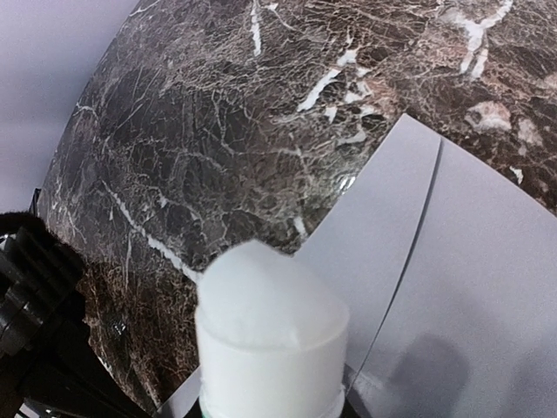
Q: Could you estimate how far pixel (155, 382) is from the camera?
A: 142 millimeters
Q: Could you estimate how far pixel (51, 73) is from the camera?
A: 346 millimeters
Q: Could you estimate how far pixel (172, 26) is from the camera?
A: 237 millimeters
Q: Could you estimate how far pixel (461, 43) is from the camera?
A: 89 millimeters
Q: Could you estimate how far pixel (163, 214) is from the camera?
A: 167 millimeters
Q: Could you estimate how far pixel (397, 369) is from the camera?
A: 81 millimeters
